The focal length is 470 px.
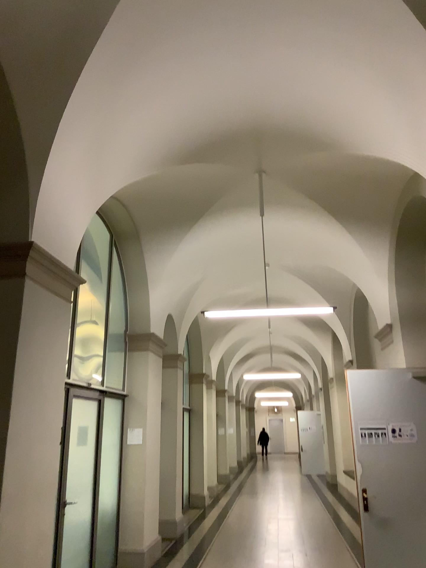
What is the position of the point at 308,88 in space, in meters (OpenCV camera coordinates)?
(0.86, -1.69, 4.21)

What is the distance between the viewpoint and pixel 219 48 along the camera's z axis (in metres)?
3.85

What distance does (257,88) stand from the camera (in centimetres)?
433

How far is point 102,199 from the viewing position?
4676 mm

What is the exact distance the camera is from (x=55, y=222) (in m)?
3.87

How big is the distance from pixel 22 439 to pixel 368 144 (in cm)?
390

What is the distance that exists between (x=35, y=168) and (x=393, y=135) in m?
3.02

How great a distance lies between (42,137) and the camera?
354cm

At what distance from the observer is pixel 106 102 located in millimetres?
3816

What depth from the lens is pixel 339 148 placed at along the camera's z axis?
4.88 m

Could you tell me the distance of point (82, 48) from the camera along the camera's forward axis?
3.36m

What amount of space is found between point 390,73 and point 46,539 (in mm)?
4346

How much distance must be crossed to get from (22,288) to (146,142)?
1.94 m

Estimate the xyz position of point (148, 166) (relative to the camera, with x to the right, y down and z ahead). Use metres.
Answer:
(-0.67, -1.17, 4.97)

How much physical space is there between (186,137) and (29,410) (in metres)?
2.96

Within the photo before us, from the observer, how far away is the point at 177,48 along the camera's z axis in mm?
3746

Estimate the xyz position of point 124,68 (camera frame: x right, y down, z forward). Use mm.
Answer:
(-685, -1632, 3688)

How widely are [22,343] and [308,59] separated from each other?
125 inches
